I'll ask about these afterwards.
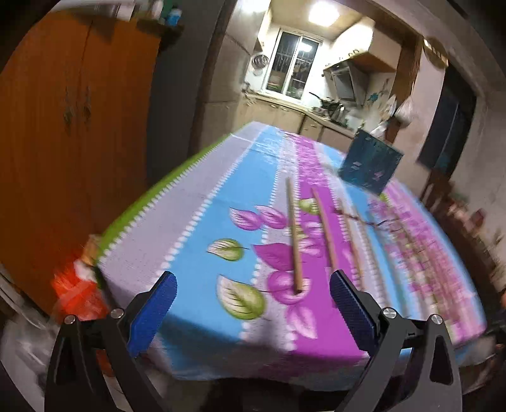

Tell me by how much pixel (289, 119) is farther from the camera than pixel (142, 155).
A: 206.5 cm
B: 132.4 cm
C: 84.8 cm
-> A
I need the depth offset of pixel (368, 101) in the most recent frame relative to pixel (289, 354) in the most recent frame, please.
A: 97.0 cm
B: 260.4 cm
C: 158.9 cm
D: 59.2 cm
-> C
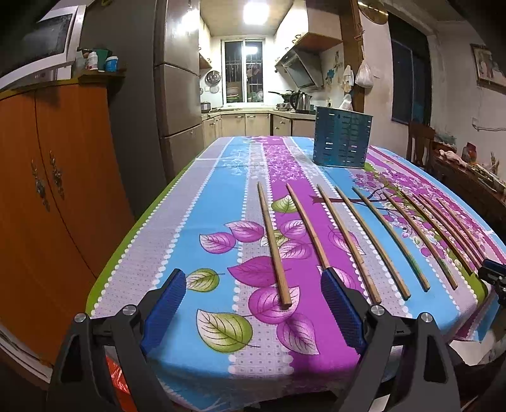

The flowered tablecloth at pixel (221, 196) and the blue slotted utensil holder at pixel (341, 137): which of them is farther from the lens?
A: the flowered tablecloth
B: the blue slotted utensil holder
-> B
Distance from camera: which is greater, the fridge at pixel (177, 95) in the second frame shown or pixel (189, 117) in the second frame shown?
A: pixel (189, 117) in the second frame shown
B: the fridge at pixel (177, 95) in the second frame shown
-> A
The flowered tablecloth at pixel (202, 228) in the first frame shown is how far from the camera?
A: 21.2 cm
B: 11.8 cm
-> A
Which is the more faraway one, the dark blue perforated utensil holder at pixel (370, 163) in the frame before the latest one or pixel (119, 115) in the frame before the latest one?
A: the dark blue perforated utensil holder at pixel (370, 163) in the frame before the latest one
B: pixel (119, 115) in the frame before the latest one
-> B
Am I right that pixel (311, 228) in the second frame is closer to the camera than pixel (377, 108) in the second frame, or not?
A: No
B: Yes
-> B
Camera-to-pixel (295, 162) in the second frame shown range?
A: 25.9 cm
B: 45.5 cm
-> B
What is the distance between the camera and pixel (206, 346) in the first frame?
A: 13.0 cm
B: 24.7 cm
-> A
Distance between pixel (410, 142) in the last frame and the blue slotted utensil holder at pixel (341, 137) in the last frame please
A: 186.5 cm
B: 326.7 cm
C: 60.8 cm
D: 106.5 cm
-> A
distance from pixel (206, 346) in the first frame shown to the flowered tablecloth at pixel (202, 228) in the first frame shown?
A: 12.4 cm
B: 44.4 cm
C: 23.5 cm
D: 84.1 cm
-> A
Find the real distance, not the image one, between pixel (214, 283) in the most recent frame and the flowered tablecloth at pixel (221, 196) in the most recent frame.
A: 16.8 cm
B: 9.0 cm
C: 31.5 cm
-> A
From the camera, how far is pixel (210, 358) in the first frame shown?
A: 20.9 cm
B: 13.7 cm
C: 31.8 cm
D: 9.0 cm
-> B
